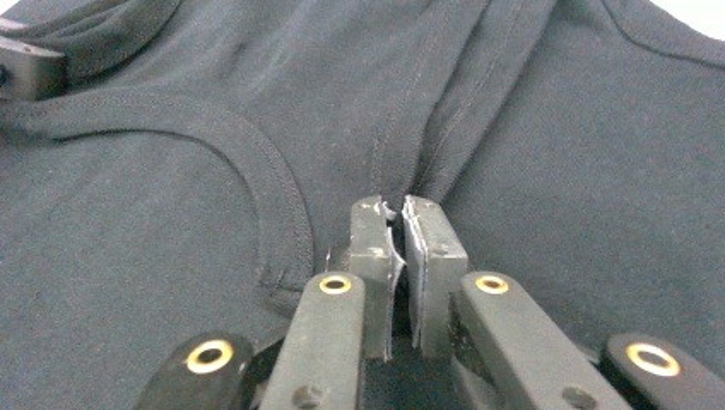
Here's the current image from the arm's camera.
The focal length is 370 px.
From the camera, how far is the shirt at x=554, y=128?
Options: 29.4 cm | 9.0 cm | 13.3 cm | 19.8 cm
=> 13.3 cm
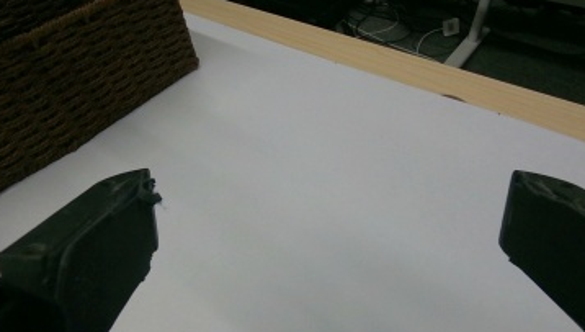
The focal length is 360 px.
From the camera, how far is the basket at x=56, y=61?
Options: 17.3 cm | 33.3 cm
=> 33.3 cm
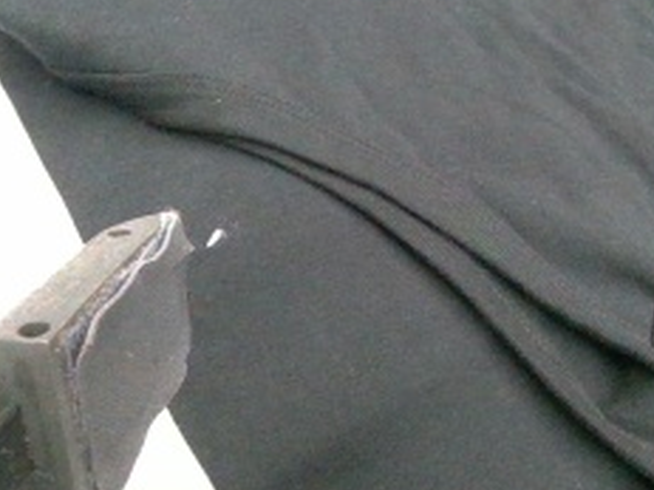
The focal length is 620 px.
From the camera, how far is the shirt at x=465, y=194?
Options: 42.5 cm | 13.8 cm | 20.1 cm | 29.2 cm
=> 20.1 cm
